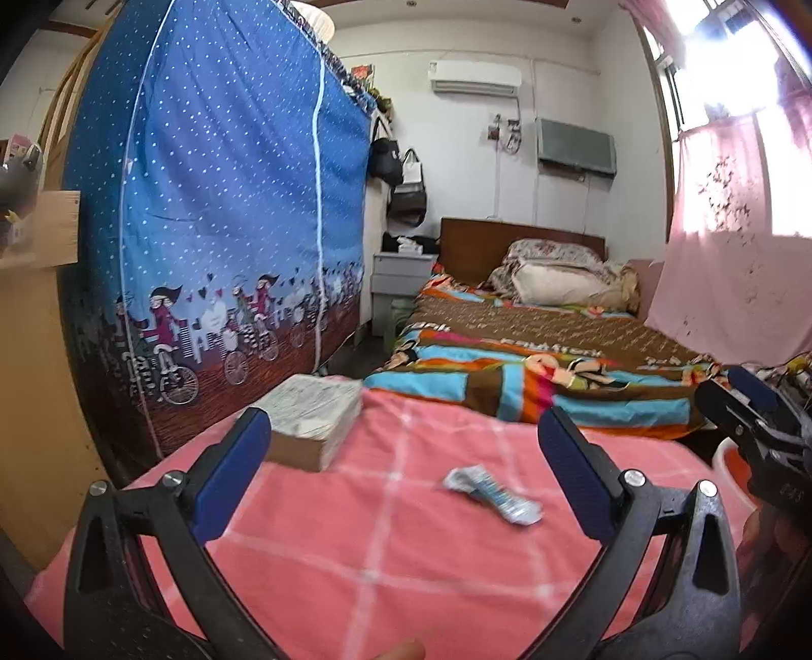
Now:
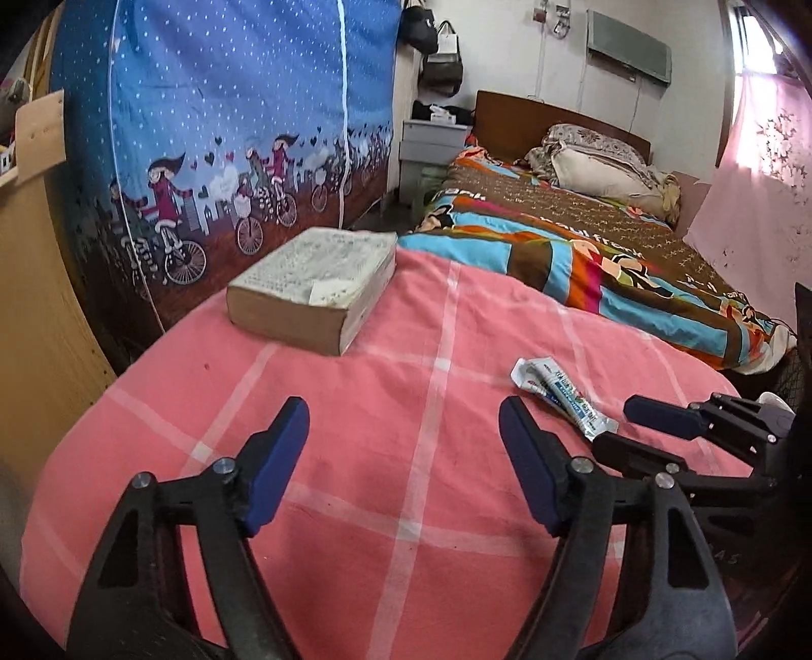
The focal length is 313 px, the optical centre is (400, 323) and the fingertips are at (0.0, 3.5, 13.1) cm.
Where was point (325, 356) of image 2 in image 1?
[309, 472]
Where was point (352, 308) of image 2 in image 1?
[328, 439]
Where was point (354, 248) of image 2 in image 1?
[329, 393]
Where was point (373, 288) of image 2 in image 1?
[344, 424]
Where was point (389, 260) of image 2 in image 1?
[356, 402]
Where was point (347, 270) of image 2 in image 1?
[324, 412]
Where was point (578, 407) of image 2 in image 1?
[497, 499]
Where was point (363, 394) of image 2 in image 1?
[337, 496]
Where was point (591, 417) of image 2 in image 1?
[510, 504]
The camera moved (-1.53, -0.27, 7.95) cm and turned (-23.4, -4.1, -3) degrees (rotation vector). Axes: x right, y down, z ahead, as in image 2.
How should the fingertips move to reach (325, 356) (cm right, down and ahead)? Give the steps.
Same point in image 1: (309, 472)
Lens distortion: too large to triangulate
Estimated depth ≈ 18.2 cm
Right of the camera = (x - centre x) * depth / focal length = (325 - 400) * 18.2 / 313 = -4.4 cm
Down from the camera = (y - centre y) * depth / focal length = (356 - 323) * 18.2 / 313 = 1.9 cm
From the fingertips = (right, down, depth) - fingertips = (-4.4, 1.9, 18.2) - (0.0, 3.5, 13.1) = (-4.4, -1.6, 5.1) cm
Between the fingers? no
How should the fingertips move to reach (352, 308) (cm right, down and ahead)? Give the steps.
Same point in image 1: (328, 439)
Lens distortion: small
With the camera's turn undone = (328, 439) rotated by (23.4, 4.1, 3) degrees = (353, 303)
Parallax in y = 303 - 308 = -5 px, too small to triangulate
Estimated depth ≈ 18.0 cm
Right of the camera = (x - centre x) * depth / focal length = (352 - 400) * 18.0 / 313 = -2.8 cm
Down from the camera = (y - centre y) * depth / focal length = (308 - 323) * 18.0 / 313 = -0.9 cm
From the fingertips = (right, down, depth) - fingertips = (-2.8, -0.9, 18.0) - (0.0, 3.5, 13.1) = (-2.8, -4.4, 4.9) cm
Between the fingers? no
